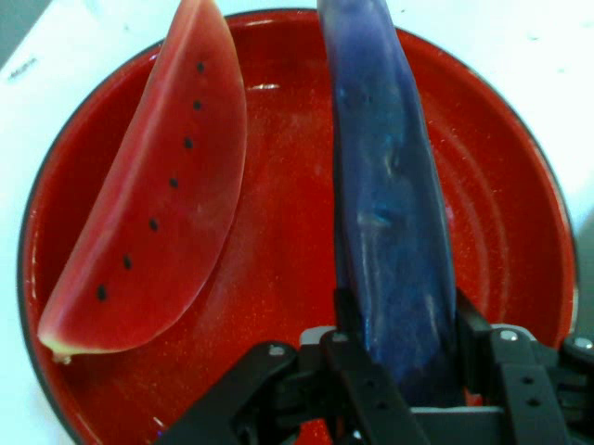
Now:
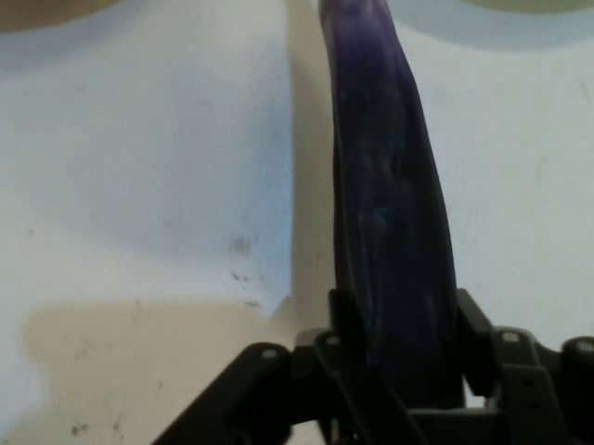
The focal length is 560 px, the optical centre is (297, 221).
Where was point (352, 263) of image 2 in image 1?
moved
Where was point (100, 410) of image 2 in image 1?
out of view
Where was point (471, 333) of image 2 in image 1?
on the gripper
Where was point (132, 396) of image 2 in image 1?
out of view
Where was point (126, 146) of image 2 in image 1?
out of view
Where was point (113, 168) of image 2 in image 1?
out of view
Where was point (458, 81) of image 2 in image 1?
out of view
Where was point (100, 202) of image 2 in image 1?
out of view
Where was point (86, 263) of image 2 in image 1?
out of view
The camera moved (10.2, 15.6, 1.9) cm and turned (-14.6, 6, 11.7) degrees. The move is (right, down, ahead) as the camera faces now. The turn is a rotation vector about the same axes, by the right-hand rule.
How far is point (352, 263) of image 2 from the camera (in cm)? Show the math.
Same point in image 1: it moved, so can't triangulate
Depth: about 15.7 cm
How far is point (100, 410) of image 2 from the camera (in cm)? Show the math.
Same point in image 1: out of view, so can't triangulate
Depth: about 23.1 cm
